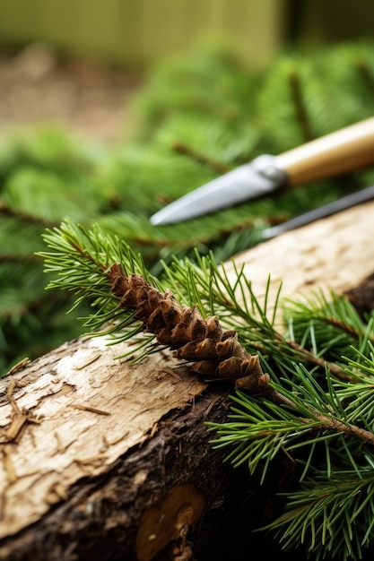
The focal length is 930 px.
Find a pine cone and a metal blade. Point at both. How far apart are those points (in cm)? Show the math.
Pine cone: pixel (188, 333), depth ≈ 43.4 cm
Metal blade: pixel (226, 190), depth ≈ 58.7 cm
Gap across the image ≈ 8.5 cm
Depth gap = 58.7 − 43.4 = 15.3 cm
Straight-line distance = √(gap across the image² + depth gap²) = √(8.5² + 15.3²) = 17.5 cm
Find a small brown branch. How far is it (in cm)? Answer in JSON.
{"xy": [300, 106], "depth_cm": 67.3}
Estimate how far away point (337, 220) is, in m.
0.595
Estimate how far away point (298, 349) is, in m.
0.471
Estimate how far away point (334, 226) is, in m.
0.588
